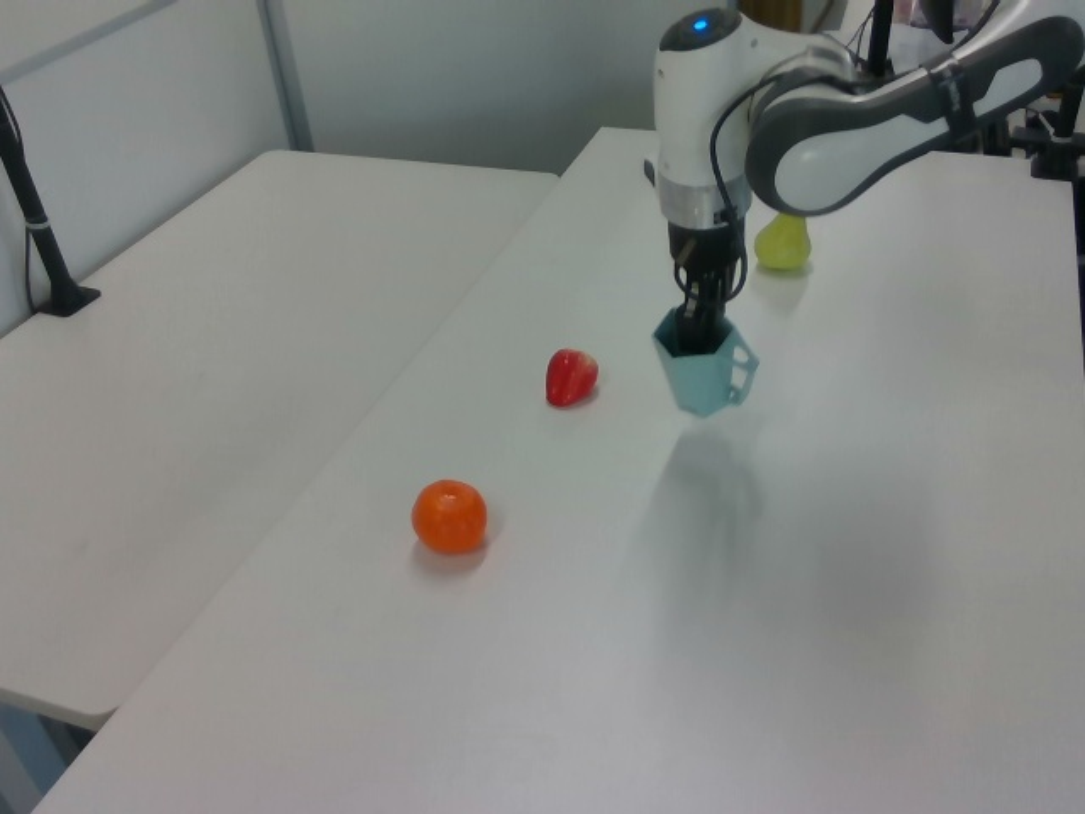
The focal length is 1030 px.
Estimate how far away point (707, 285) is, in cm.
102.3
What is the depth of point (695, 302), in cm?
102.2
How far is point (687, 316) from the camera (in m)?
1.02
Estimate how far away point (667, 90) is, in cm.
88.6
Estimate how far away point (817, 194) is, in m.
0.83
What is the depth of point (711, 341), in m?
1.09
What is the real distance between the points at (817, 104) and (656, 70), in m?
0.15
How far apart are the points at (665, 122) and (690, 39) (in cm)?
7.5
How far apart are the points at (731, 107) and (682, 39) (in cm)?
7.1
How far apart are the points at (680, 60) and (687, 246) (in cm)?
19.1
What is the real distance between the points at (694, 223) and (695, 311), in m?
0.10
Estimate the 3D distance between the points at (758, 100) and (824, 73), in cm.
5.7
